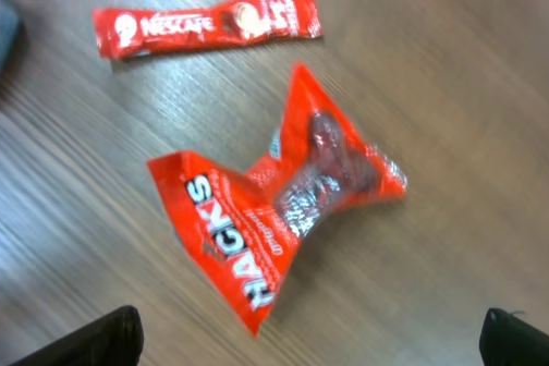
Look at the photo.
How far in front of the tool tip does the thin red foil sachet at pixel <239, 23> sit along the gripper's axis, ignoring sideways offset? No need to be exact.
Roughly 21 cm
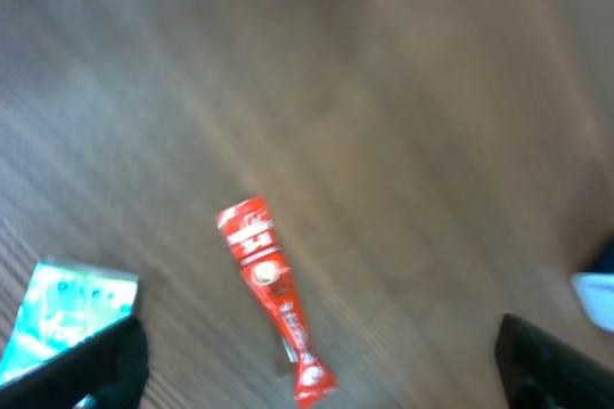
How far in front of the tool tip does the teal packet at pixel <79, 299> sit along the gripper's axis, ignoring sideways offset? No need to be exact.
Roughly 9 cm
